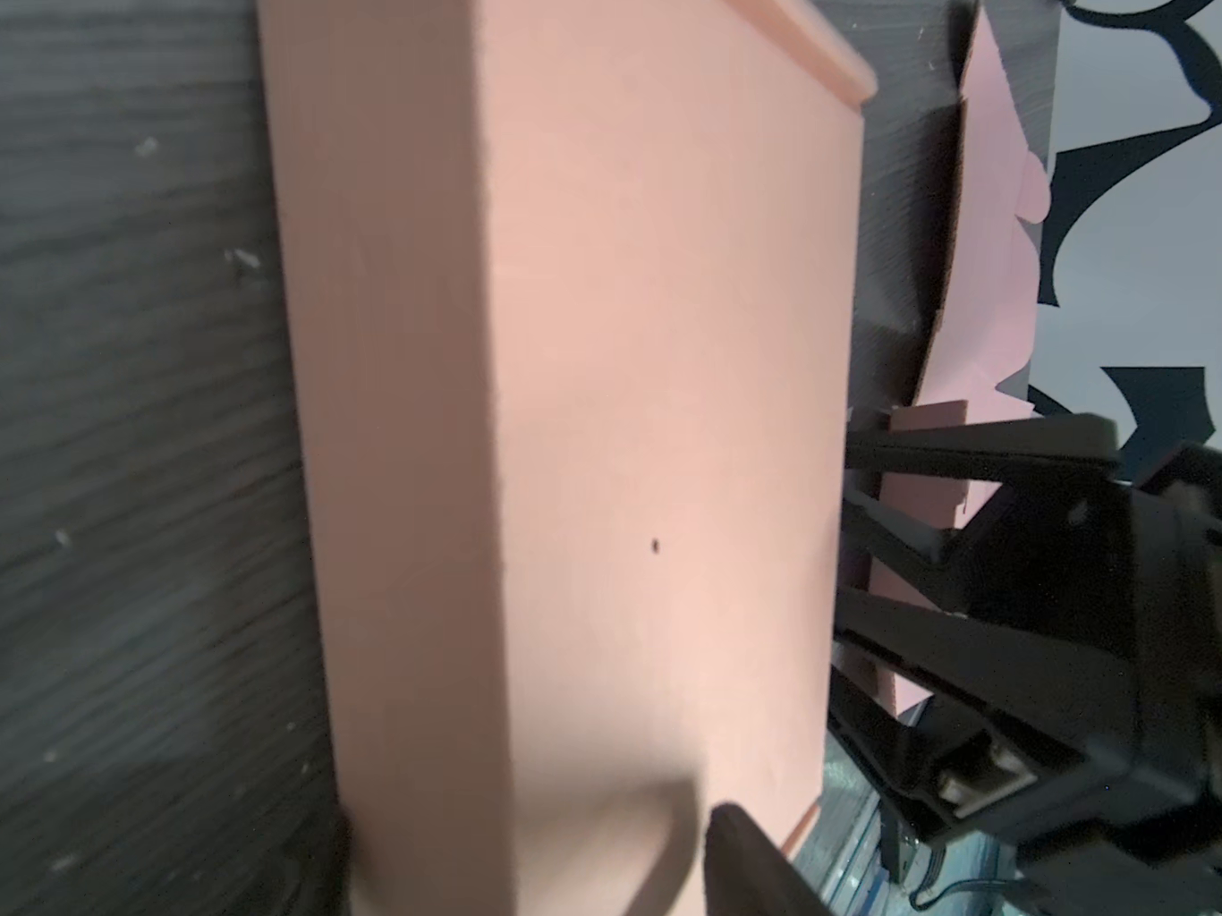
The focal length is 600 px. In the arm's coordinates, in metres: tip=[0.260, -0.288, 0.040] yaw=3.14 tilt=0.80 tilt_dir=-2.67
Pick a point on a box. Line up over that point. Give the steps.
Box: at (572, 360)
Going straight down, the gripper lands at: (517, 848)
Gap right in the picture ≈ -0.007 m (as if seen from straight overhead; perspective puts the point's pixel right of the landing spot)
Gap up in the picture ≈ 0.069 m
Picture right, in the arm's axes = (cos(yaw), sin(yaw)) = (cos(3.14), sin(3.14)) = (-1.000, 0.002)
Picture up, in the arm's axes = (-sin(yaw), cos(yaw)) = (-0.002, -1.000)
Move = gap right × picture right + gap up × picture up = -0.007 × (-1.000, 0.002) + 0.069 × (-0.002, -1.000) = (0.007, -0.069) m
Goal = tip + move = (0.260, -0.288) + (0.007, -0.069) = (0.267, -0.357) m
Length of the move = √(0.007² + (-0.069)²) = 0.069 m
Already lined up (within 0.02 m)? 0.069 ≥ 0.02, so no
